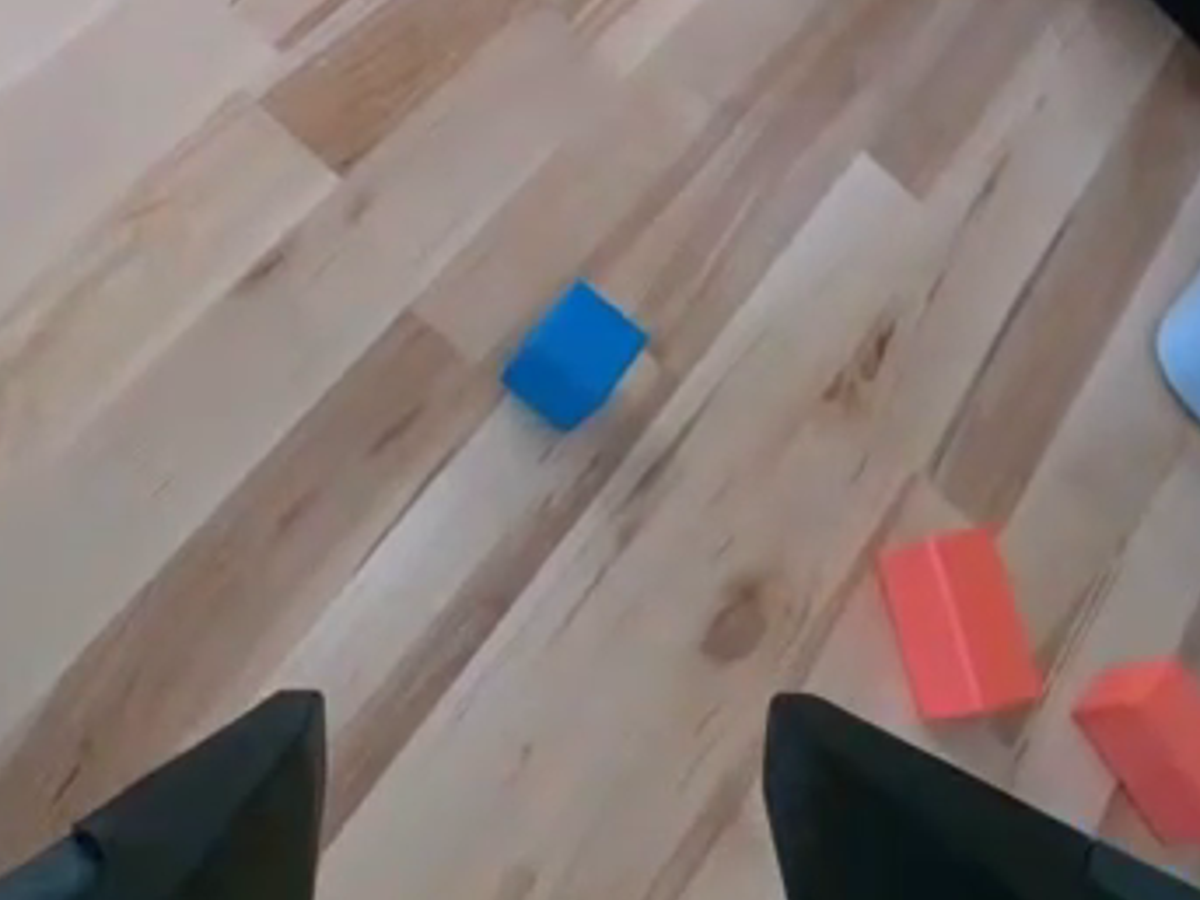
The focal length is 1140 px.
Moving the red-orange cube at (1149, 719) only sideways to close the gap with the blue block at (575, 355), does it go left or right?
=> left
Suppose the blue block at (575, 355) stays put and the red-orange cube at (1149, 719) is blown away from it. Would the red-orange cube at (1149, 719) drift to the right in the photo?
=> yes
